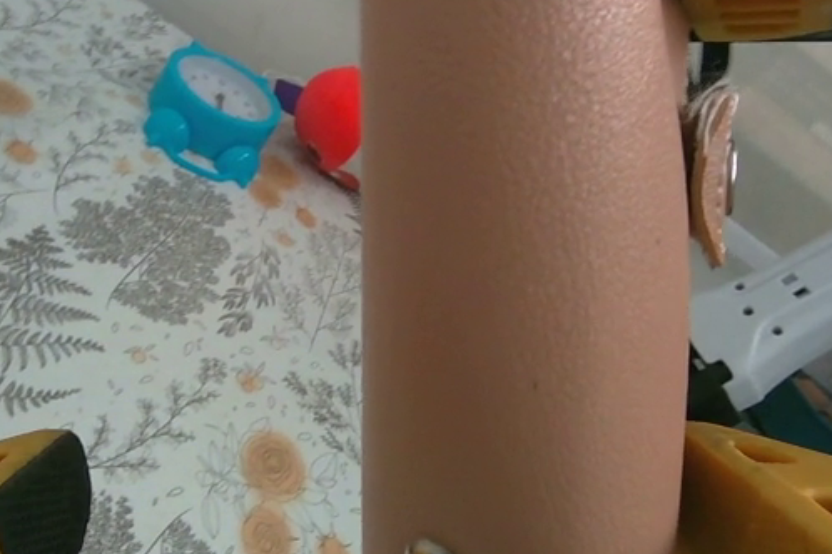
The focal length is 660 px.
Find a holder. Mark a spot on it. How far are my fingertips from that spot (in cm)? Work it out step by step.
Where the fingertips would meet: at (367, 460), depth ≈ 9.3 cm
Holder: at (512, 217), depth ≈ 5.4 cm
Ahead = object depth - fingertip depth = 5.4 - 9.3 = -3.9 cm
Right of the fingertips ≈ 1.1 cm
Down from the fingertips ≈ -3.5 cm
Distance = √(ahead² + right² + down²) = √((-3.9)² + 1.1² + (-3.5)²) = 5.4 cm
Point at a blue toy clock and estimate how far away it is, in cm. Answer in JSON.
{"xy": [214, 110], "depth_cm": 51.0}
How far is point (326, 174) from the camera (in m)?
0.617
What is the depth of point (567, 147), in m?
0.053
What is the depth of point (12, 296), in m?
0.338
